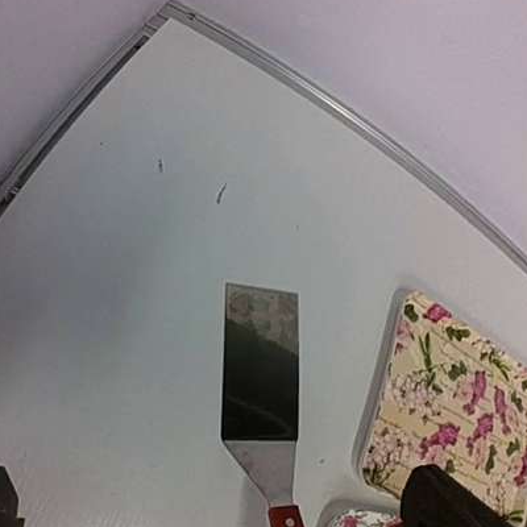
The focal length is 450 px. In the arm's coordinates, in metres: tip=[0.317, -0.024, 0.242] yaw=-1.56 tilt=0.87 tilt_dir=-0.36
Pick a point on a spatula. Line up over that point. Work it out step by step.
Spatula: at (260, 406)
Where the gripper would land: (87, 446)
Error right in the image: about 0.141 m
Error up in the image: about 0.034 m
Image right, in the arm's axes = (cos(yaw), sin(yaw)) = (cos(-1.56), sin(-1.56)) = (0.011, -1.000)
Image up, in the arm's axes = (-sin(yaw), cos(yaw)) = (1.000, 0.011)
Move = error right * image right + error up * image up = 0.141 * (0.011, -1.000) + 0.034 * (1.000, 0.011) = (0.036, -0.141) m
New position = tip + move = (0.317, -0.024) + (0.036, -0.141) = (0.353, -0.165) m
Length of the move = sqrt(0.036^2 + (-0.141)^2) = 0.146 m
Lined up before the move (within 0.02 m)? 0.146 >= 0.02, so no
